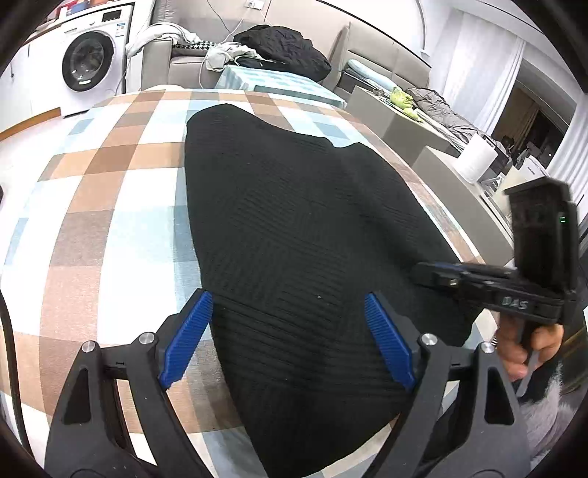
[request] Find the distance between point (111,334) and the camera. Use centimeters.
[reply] 12.2 centimeters
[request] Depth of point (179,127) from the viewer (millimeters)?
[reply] 322 millimeters
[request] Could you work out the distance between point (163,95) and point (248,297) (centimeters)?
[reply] 51.4 centimeters
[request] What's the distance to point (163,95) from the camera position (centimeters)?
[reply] 40.6 centimeters
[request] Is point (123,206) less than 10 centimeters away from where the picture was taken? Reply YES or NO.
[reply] NO
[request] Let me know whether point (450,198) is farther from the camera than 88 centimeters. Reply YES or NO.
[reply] NO
